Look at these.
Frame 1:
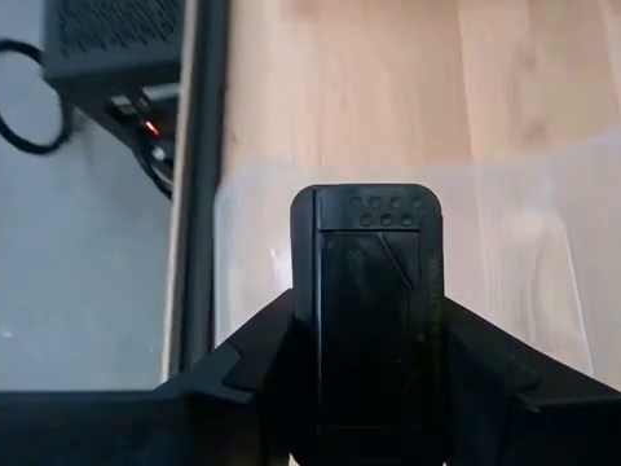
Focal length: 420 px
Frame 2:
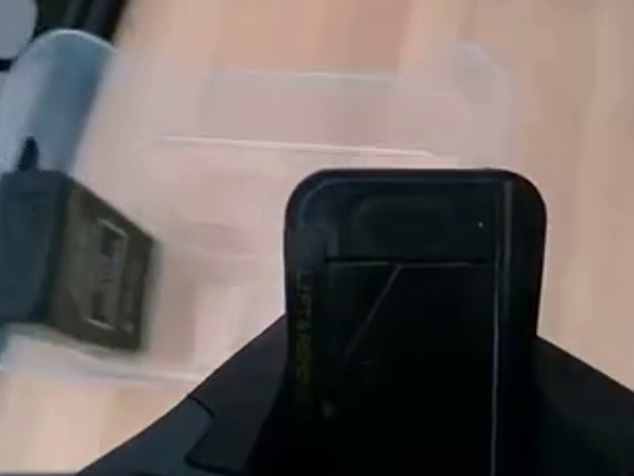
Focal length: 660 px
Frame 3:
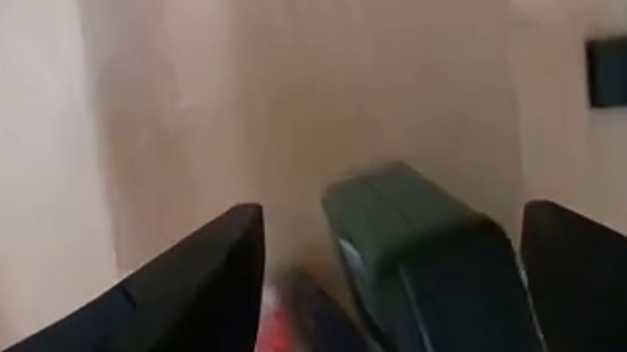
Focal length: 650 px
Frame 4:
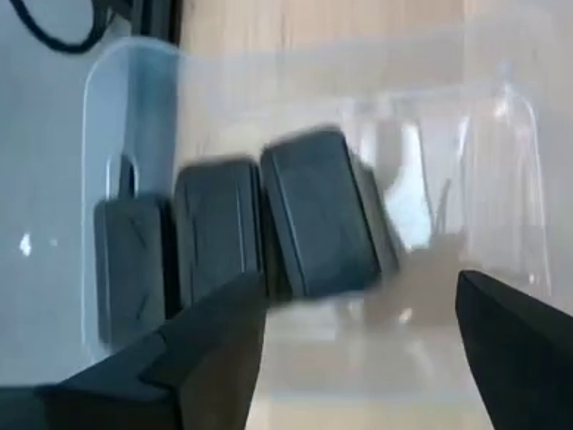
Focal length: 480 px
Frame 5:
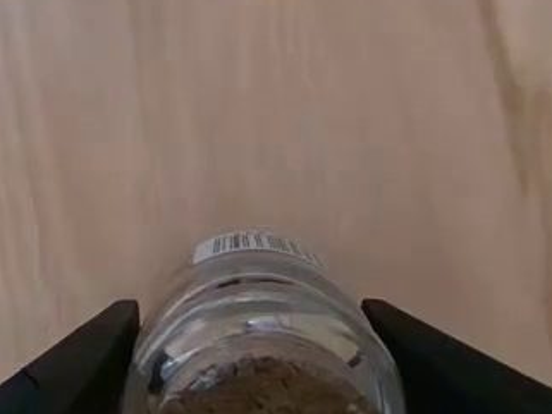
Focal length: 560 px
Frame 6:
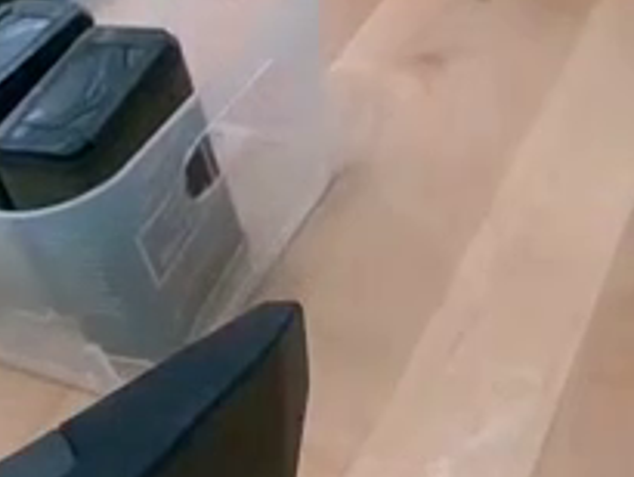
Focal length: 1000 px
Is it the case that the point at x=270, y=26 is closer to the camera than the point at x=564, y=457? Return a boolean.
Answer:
False
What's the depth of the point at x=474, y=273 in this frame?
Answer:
314 millimeters
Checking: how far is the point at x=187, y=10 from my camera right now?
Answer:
365 millimeters
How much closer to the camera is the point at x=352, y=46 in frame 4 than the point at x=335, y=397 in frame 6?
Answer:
43 millimeters
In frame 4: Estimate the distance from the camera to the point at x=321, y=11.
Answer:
254 millimeters
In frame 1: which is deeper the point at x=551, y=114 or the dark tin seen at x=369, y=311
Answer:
The point at x=551, y=114
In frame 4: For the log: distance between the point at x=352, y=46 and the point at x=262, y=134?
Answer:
66 millimeters
